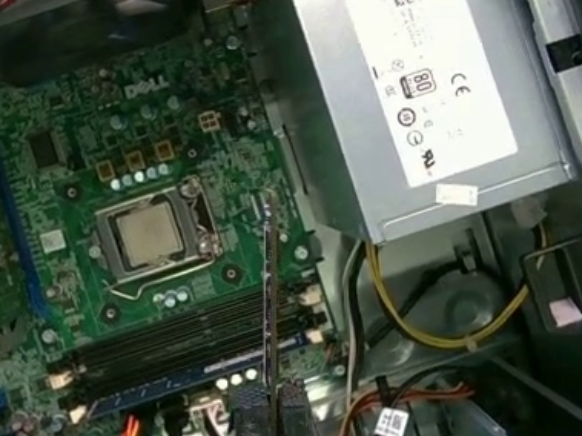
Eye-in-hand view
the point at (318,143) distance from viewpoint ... 27.4 centimetres
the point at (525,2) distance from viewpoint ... 22.6 centimetres
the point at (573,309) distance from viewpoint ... 23.8 centimetres
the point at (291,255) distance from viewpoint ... 36.5 centimetres
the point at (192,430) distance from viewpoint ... 34.0 centimetres
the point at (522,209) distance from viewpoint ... 30.1 centimetres
